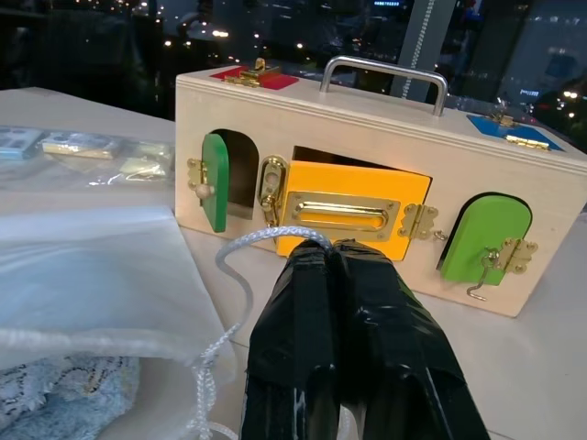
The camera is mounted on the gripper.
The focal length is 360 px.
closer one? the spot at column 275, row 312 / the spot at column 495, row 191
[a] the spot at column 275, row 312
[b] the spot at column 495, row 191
a
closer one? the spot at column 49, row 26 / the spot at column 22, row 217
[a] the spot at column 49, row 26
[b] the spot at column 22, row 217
b
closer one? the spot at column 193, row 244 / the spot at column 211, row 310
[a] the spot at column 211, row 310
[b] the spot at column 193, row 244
a
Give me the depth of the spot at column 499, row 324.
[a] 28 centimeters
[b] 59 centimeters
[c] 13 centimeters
a
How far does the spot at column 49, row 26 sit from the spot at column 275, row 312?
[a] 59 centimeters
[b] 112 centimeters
b
